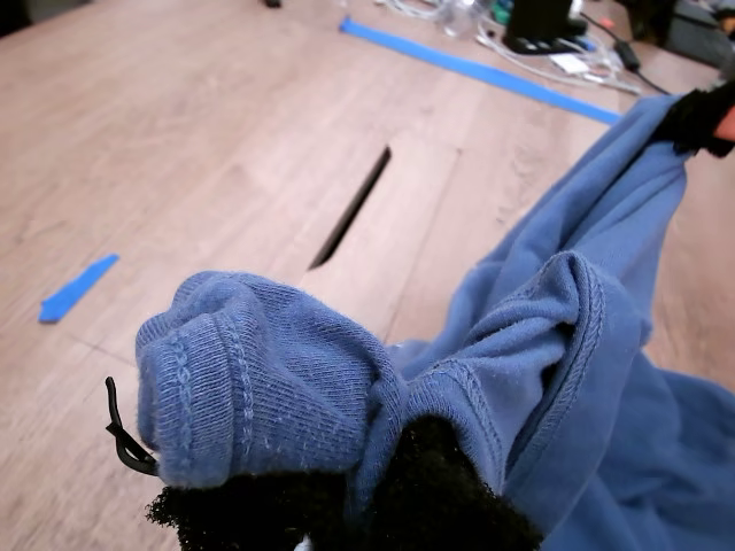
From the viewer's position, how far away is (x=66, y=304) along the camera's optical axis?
0.29 metres

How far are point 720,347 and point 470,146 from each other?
0.33 metres

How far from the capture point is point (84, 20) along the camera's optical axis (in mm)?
577

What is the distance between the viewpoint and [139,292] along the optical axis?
0.31 m

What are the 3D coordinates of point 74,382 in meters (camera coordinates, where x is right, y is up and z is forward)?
(-0.191, -0.070, 0.259)

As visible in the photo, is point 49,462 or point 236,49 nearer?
point 49,462

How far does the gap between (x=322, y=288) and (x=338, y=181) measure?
14.5 cm

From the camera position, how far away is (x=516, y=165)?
1.599 feet

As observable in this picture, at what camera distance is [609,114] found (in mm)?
603

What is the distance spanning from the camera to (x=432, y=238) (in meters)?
0.39

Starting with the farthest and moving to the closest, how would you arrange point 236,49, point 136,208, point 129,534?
point 236,49 > point 136,208 > point 129,534

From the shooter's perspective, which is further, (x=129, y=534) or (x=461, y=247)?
(x=461, y=247)

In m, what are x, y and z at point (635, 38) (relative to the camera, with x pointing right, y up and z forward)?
(0.571, 0.505, 0.841)

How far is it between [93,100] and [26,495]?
0.42 meters

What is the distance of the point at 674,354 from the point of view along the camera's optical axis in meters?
0.34

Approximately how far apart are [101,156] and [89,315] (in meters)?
0.20

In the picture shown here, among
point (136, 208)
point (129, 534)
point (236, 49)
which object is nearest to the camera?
point (129, 534)

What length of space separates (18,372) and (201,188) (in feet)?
0.69

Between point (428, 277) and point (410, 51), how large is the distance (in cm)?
48.5

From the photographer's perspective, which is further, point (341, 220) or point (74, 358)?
point (341, 220)

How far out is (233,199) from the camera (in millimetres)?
388

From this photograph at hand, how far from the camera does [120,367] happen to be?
0.883 ft

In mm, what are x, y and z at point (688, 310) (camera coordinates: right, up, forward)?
(306, -34, 379)
